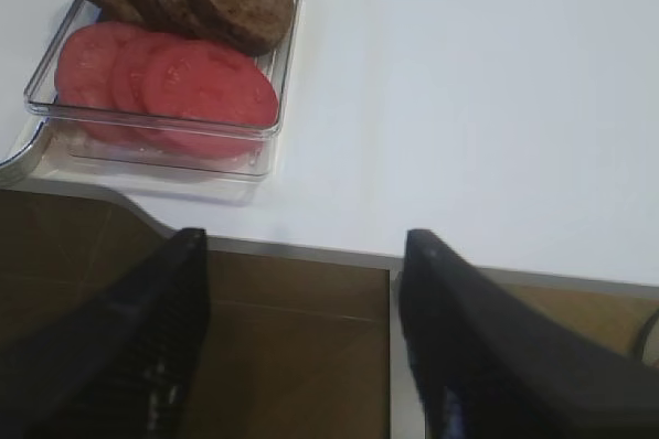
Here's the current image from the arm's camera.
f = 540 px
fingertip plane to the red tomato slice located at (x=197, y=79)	0.204 meters
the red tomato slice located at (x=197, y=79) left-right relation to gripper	Left
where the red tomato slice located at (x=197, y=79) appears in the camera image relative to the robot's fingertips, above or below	Above
